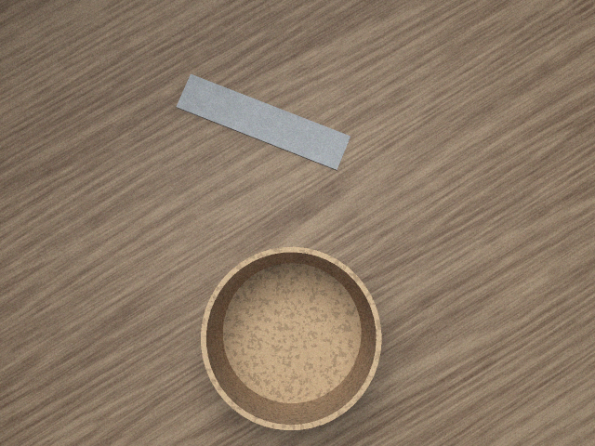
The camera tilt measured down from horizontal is 83 deg.
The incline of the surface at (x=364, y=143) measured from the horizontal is 0 deg.
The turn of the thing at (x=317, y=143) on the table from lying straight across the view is 22 deg.
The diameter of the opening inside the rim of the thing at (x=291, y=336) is 10.4 cm.
